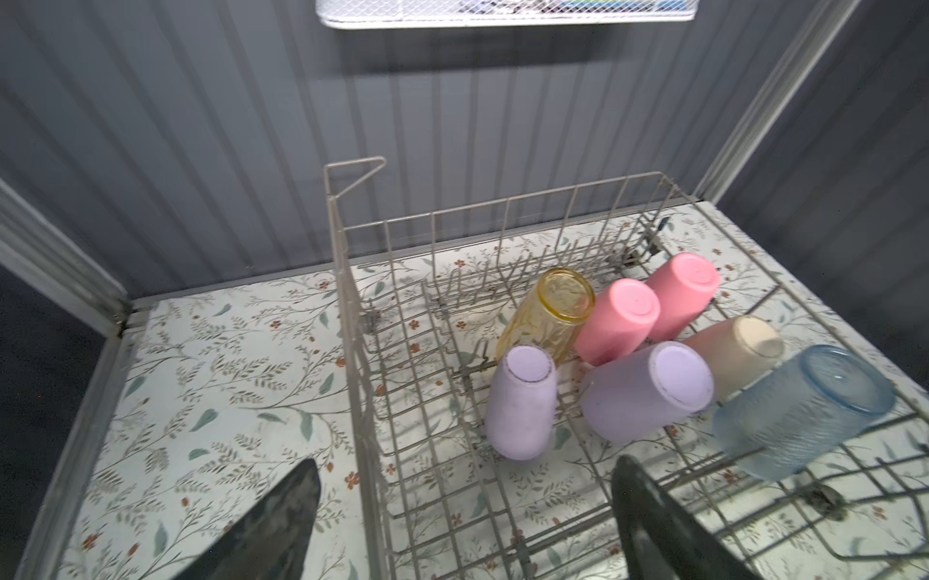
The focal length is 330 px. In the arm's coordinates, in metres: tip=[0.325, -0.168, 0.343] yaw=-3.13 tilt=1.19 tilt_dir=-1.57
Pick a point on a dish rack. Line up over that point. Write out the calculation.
Dish rack: at (466, 514)
Going straight down, the gripper lands at: (454, 565)
Gap right in the picture ≈ 0.012 m
Gap up in the picture ≈ 0.043 m
Picture right, in the arm's axes = (cos(yaw), sin(yaw)) = (cos(-3.13), sin(-3.13)) = (-1.000, -0.012)
Picture up, in the arm's axes = (-sin(yaw), cos(yaw)) = (0.012, -1.000)
Move = gap right · picture right + gap up · picture up = 0.012 · (-1.000, -0.012) + 0.043 · (0.012, -1.000) = (-0.011, -0.043) m
New position = tip + move = (0.325, -0.168) + (-0.011, -0.043) = (0.314, -0.211) m
Distance to move = √((-0.011)² + (-0.043)²) = 0.044 m
Lined up before moving (within 0.02 m)? 0.044 ≥ 0.02, so no
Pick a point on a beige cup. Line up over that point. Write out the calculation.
Beige cup: at (740, 345)
Going straight down, the gripper lands at: (454, 565)
Gap right in the picture ≈ 0.302 m
Gap up in the picture ≈ 0.162 m
Picture right, in the arm's axes = (cos(yaw), sin(yaw)) = (cos(-3.13), sin(-3.13)) = (-1.000, -0.012)
Picture up, in the arm's axes = (-sin(yaw), cos(yaw)) = (0.012, -1.000)
Move = gap right · picture right + gap up · picture up = 0.302 · (-1.000, -0.012) + 0.162 · (0.012, -1.000) = (-0.300, -0.166) m
New position = tip + move = (0.325, -0.168) + (-0.300, -0.166) = (0.025, -0.334) m
Distance to move = √((-0.300)² + (-0.166)²) = 0.343 m
Lined up before moving (within 0.02 m)? 0.343 ≥ 0.02, so no
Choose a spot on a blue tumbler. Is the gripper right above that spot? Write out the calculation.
Blue tumbler: at (824, 395)
Going straight down, the gripper lands at: (454, 565)
Gap right in the picture ≈ 0.320 m
Gap up in the picture ≈ 0.095 m
Picture right, in the arm's axes = (cos(yaw), sin(yaw)) = (cos(-3.13), sin(-3.13)) = (-1.000, -0.012)
Picture up, in the arm's axes = (-sin(yaw), cos(yaw)) = (0.012, -1.000)
Move = gap right · picture right + gap up · picture up = 0.320 · (-1.000, -0.012) + 0.095 · (0.012, -1.000) = (-0.319, -0.099) m
New position = tip + move = (0.325, -0.168) + (-0.319, -0.099) = (0.006, -0.267) m
Distance to move = √((-0.319)² + (-0.099)²) = 0.334 m
Lined up (within 0.02 m)? 0.334 ≥ 0.02, so no
